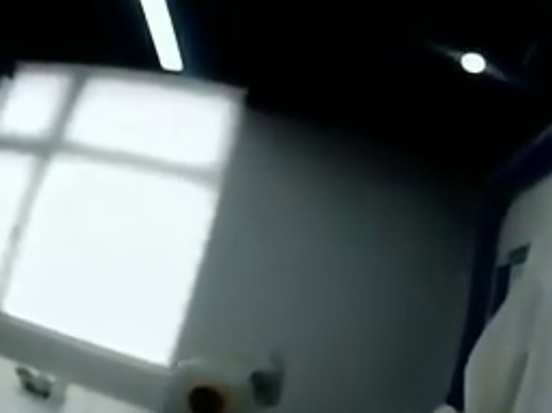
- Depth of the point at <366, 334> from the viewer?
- 241.3 cm.
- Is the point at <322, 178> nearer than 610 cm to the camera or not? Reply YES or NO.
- YES.
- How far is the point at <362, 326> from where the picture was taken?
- 242.5 cm.
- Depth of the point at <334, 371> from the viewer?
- 234.0 cm.
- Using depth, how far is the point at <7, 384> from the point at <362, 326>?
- 181.9 cm.
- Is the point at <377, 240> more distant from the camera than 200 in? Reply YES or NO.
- NO.
